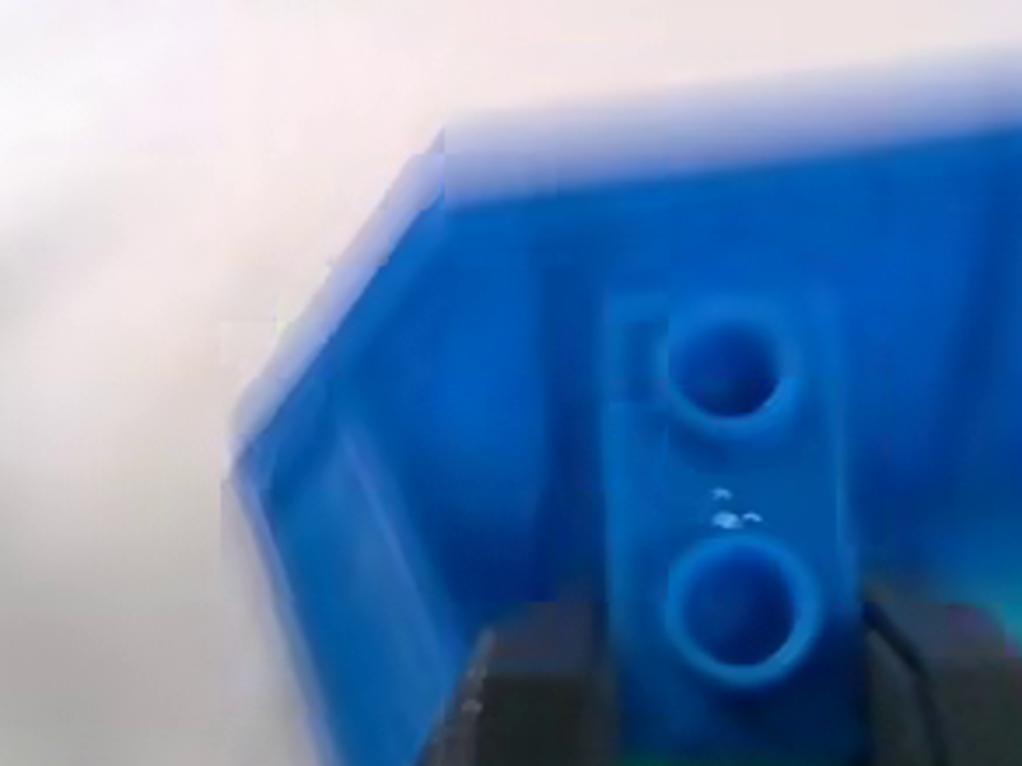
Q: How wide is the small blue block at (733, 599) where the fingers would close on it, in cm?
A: 1.6 cm.
